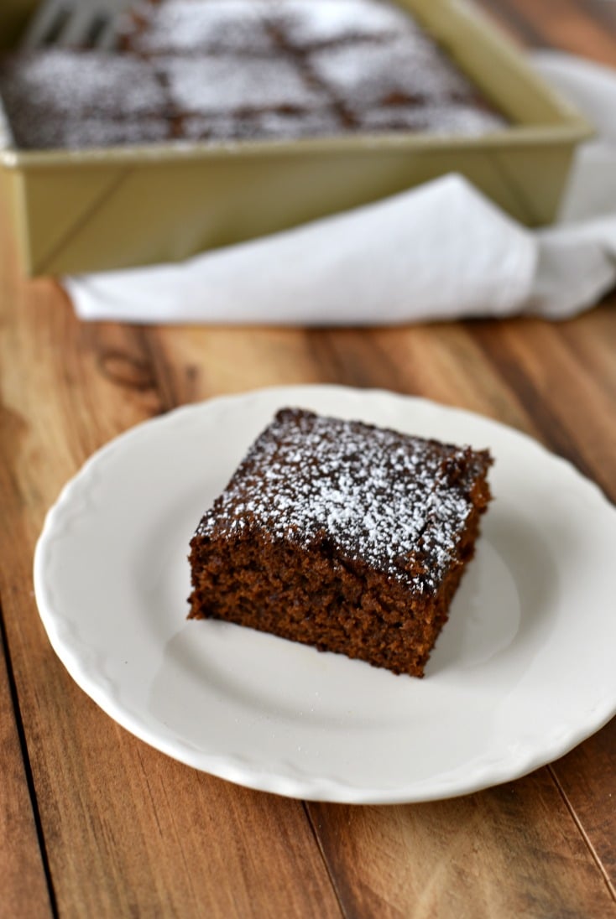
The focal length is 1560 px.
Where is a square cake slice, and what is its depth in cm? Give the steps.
Pixel: (341, 538)
Edges: (192, 561), (479, 516)
Size in pixels = sqrt((479 - 192)^2 + (561 - 516)^2) = 291 px
Actual size: about 7.6 cm
Depth = focal length * actual size / size in pixels = 1560 * 7.6 / 291 = 40.7 cm
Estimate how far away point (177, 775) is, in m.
0.387
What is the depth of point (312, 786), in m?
0.366
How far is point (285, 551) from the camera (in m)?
0.401
